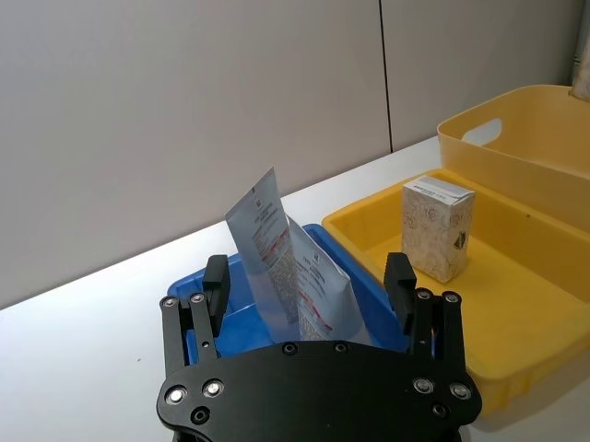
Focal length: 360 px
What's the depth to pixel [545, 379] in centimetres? 28.4 centimetres.
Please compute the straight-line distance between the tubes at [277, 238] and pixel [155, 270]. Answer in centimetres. 28.8 centimetres.
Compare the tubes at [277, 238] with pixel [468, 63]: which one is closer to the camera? The tubes at [277, 238].
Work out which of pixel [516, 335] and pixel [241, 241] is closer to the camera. Pixel [241, 241].
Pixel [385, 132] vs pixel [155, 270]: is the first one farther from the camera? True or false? True.
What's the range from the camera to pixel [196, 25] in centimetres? 43.7 centimetres.
